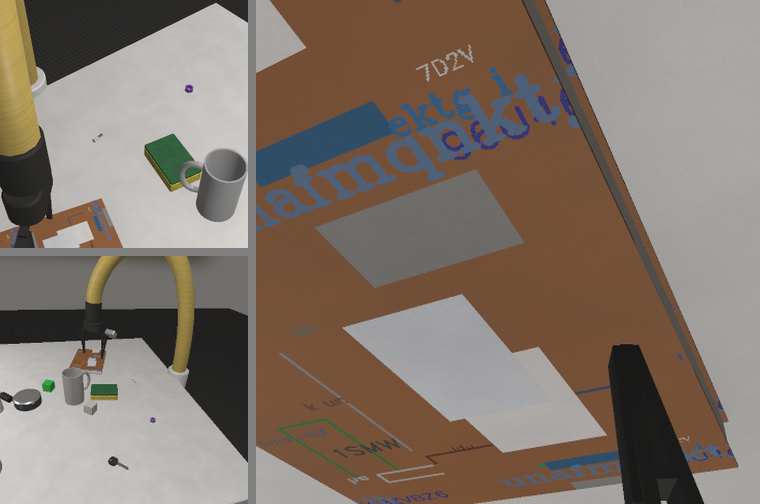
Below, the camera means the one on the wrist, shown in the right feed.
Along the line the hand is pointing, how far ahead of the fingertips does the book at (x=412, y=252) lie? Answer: For the fingertips to be even with the book at (x=412, y=252), the arm must advance 11 millimeters.
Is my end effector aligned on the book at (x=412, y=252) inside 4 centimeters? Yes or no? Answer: yes
